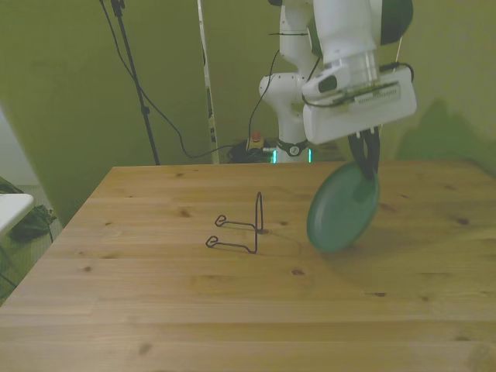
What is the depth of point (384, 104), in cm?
51.7
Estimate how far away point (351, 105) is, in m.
0.514
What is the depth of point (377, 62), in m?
0.484
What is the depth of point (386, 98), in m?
0.515
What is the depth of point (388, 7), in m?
0.505
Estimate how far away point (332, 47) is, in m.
0.478
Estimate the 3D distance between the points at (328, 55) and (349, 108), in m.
0.095
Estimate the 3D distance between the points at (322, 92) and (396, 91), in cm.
13.9
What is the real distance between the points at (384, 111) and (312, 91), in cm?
13.7
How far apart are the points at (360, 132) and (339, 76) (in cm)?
11.1
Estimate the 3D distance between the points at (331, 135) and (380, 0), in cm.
23.9
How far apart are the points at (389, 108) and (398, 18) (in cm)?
14.9
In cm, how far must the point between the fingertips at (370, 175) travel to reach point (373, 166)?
2.4
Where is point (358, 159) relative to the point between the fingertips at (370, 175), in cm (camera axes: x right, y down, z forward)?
-2.7, -3.0, -1.0
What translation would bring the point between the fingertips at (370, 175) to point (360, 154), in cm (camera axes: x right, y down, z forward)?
-2.9, -3.7, -2.6
